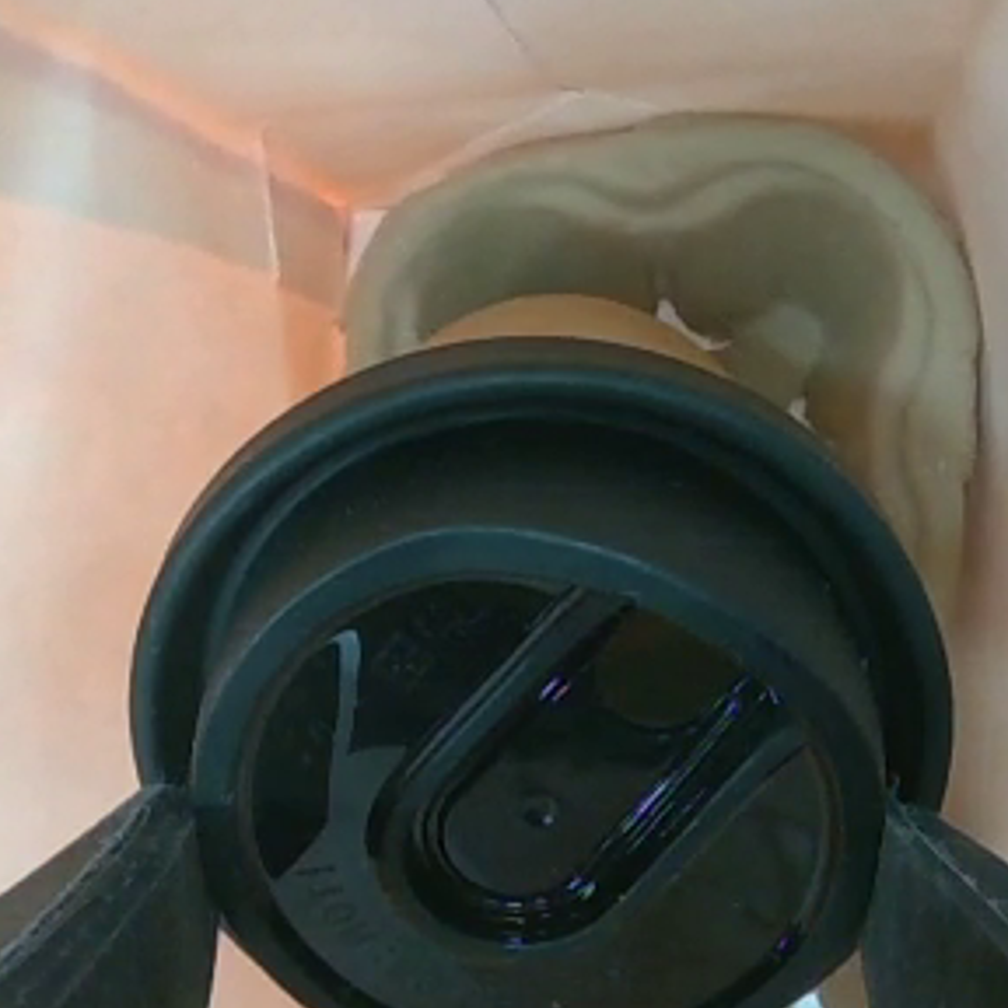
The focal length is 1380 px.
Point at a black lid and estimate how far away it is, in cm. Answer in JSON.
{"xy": [544, 684], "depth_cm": 13.1}
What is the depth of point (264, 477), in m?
0.132
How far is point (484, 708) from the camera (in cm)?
13.1
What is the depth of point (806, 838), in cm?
13.8
